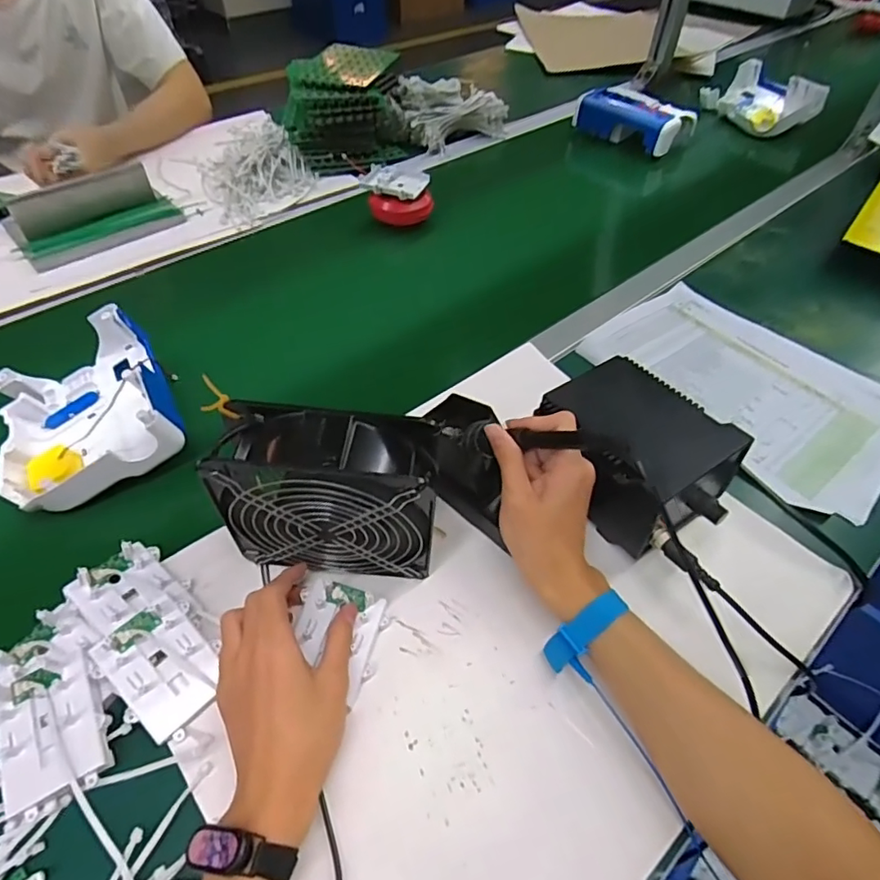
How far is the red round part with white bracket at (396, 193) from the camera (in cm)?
80.0
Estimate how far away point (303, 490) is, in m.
0.375
